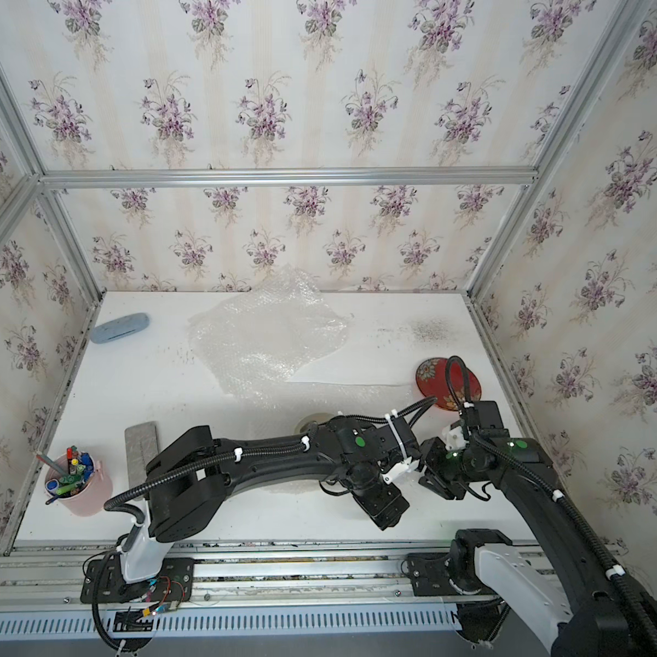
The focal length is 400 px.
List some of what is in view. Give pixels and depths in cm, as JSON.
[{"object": "bubble wrap around orange plate", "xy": [284, 317], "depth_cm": 114.5}, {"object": "white vented panel", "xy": [408, 621], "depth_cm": 71.0}, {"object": "aluminium front rail", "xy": [231, 574], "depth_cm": 76.0}]
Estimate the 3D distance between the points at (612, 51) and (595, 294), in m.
0.463
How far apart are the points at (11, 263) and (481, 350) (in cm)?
119.7
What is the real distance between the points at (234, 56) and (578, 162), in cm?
77.0
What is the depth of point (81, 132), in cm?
89.7
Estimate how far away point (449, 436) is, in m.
0.784
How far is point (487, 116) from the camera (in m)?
0.895
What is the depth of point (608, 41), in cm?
75.8
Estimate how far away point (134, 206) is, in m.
1.040
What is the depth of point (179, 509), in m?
0.453
